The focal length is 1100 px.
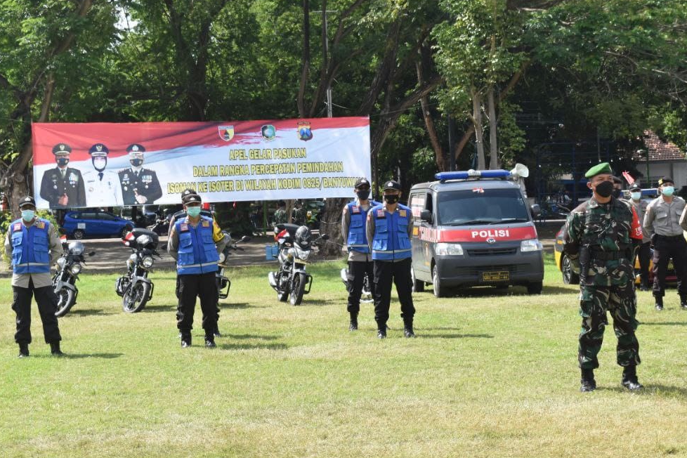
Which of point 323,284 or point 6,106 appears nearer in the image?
point 323,284

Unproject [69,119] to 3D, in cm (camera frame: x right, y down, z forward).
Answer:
(-816, -327, 3303)

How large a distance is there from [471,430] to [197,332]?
773 cm

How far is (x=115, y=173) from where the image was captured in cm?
2670

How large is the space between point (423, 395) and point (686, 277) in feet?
24.7

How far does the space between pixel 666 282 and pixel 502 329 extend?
17.5ft

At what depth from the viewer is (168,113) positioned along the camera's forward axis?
37990 mm

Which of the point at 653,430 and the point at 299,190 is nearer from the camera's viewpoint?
the point at 653,430

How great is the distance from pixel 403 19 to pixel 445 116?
7.34m

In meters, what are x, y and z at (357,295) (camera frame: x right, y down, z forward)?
(0.18, 0.86, 14.27)

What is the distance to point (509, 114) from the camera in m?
37.2

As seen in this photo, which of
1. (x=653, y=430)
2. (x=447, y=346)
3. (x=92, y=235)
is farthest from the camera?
(x=92, y=235)

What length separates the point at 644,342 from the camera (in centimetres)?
1185

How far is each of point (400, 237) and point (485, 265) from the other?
5110 millimetres

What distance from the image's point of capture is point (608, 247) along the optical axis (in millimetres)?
8755

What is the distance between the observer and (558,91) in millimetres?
40382

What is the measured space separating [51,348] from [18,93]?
19324mm

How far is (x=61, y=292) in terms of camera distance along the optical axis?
59.9ft

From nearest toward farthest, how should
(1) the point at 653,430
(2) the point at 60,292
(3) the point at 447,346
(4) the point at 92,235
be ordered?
(1) the point at 653,430 → (3) the point at 447,346 → (2) the point at 60,292 → (4) the point at 92,235

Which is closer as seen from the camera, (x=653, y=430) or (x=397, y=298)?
(x=653, y=430)

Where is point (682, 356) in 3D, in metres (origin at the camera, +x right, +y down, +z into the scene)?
(3.30, 1.24, 10.69)

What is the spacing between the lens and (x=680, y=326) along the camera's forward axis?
43.5ft

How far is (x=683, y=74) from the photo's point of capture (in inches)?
1242
